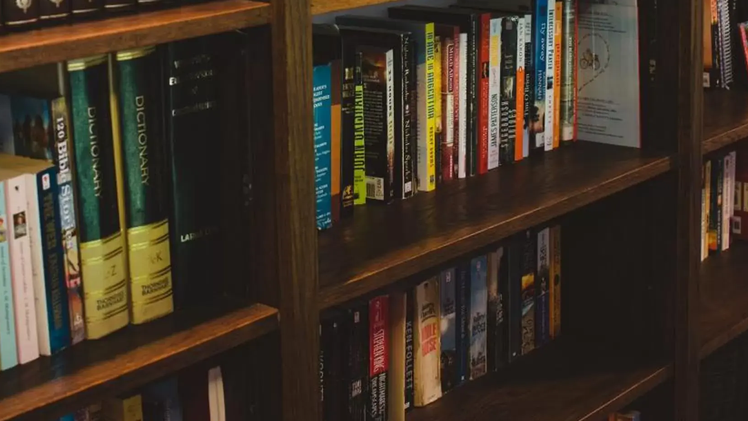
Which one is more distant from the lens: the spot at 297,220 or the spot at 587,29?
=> the spot at 587,29
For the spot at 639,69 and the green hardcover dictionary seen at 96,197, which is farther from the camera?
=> the spot at 639,69
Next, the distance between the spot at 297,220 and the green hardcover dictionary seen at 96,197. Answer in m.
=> roughly 0.20 m
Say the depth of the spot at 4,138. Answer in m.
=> roughly 1.84 m
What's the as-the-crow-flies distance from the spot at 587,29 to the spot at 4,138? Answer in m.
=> roughly 0.91 m
